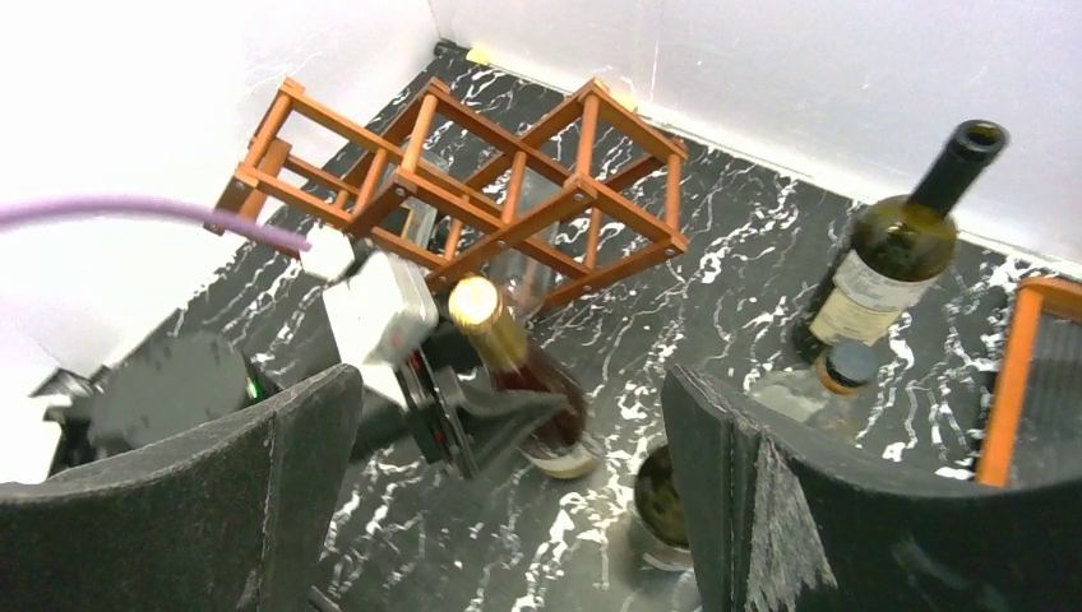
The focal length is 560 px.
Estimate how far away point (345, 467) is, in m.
0.14
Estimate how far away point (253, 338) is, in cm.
68.7
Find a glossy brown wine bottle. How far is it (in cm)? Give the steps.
Location: (896, 255)
Edges: (865, 208), (938, 275)
Span in the image = sqrt((938 - 865)**2 + (275 - 208)**2) = 99 px
Real span ~ 7.5 cm
Depth = focal length * real span / span in the image = 560 * 7.5 / 99 = 42.4 cm
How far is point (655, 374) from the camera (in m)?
0.60
